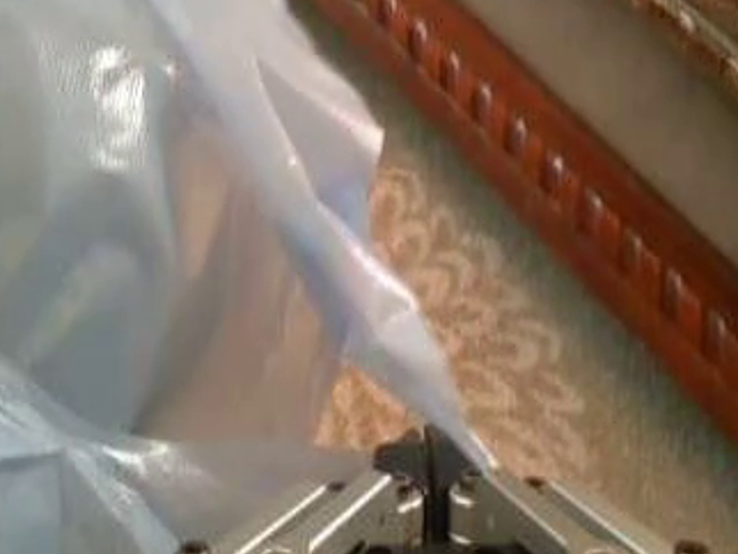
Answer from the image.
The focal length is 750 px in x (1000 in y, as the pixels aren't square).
farthest of the spot at [633, 161] and the spot at [718, 458] = spot at [718, 458]
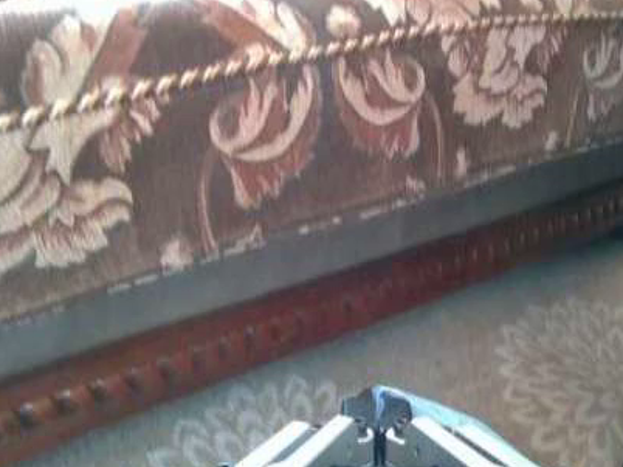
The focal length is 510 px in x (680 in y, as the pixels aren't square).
farthest of the spot at [296, 190] and the spot at [518, 30] = spot at [518, 30]
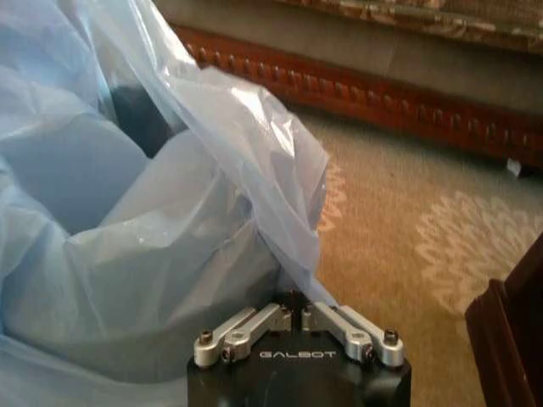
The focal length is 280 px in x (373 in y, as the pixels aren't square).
farthest of the spot at [287, 32] and the spot at [411, 322] = spot at [287, 32]
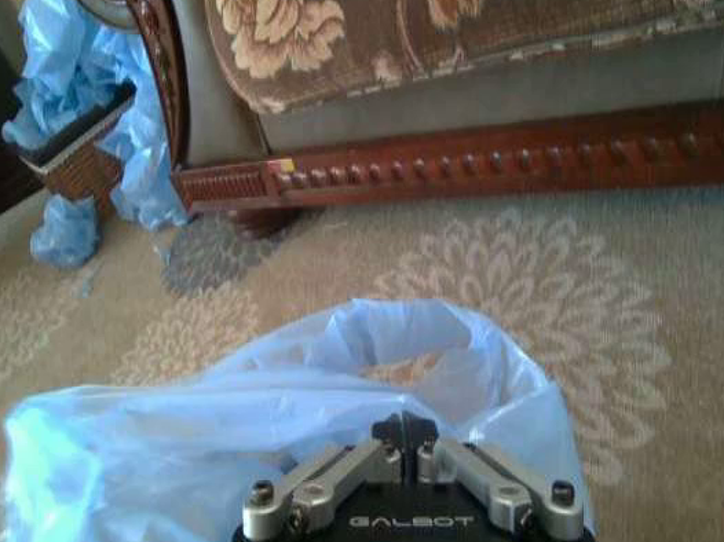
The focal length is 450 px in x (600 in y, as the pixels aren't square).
farthest of the spot at [62, 131] and the spot at [154, 275] = spot at [62, 131]
